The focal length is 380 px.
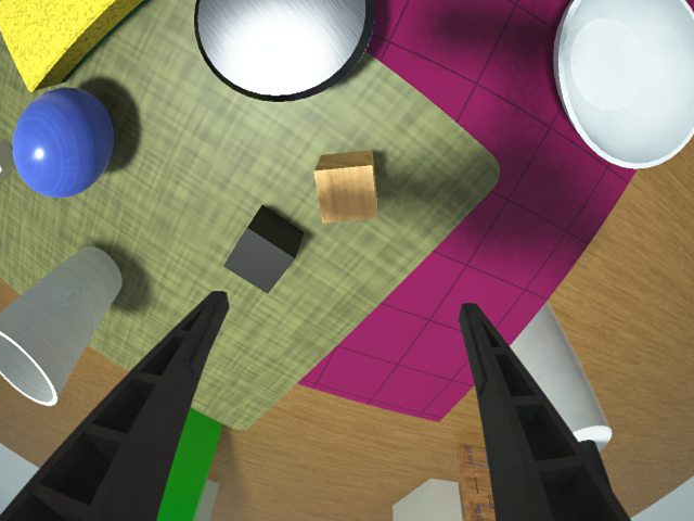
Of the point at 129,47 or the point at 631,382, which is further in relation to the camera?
the point at 631,382

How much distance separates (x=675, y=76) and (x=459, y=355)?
25.4 centimetres

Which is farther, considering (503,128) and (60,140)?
(503,128)

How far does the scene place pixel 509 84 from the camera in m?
0.180

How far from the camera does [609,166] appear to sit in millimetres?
197

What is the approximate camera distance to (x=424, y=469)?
5.951 ft

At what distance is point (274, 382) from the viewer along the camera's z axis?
31.7 cm

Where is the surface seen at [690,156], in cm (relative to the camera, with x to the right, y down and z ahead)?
(111.9, -34.0, 84.9)

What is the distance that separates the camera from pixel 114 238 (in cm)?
24.9

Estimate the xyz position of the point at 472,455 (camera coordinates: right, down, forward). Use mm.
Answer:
(608, 953, 1621)

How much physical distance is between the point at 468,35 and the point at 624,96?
10.3 cm

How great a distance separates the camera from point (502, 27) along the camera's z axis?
0.164 meters

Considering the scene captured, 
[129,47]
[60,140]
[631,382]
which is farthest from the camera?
[631,382]

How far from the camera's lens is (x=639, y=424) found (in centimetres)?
161.8

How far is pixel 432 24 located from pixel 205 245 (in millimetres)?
197

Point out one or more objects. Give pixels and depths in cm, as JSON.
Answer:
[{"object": "bowl", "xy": [632, 77], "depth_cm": 16.2}, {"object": "cube", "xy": [265, 250], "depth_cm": 20.9}, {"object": "ball", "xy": [63, 142], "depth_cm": 15.3}, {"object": "can", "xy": [282, 43], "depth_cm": 14.8}, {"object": "block", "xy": [346, 187], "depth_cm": 18.9}, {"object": "cup", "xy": [52, 325], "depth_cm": 18.5}]

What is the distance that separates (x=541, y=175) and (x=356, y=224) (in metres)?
0.119

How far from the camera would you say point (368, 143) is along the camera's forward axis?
0.673 feet
